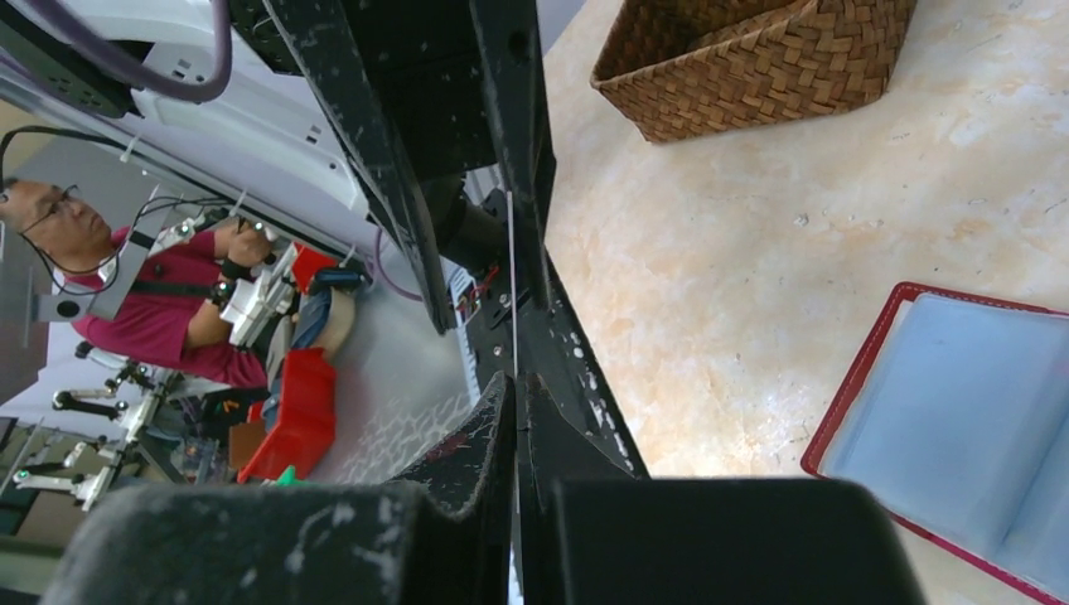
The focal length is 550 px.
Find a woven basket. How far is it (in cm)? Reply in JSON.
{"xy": [714, 66], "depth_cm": 33.5}
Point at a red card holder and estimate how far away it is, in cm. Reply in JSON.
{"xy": [907, 290], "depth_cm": 25.9}
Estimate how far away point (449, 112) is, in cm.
19.0
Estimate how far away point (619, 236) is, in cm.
45.0
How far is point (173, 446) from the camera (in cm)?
359.8
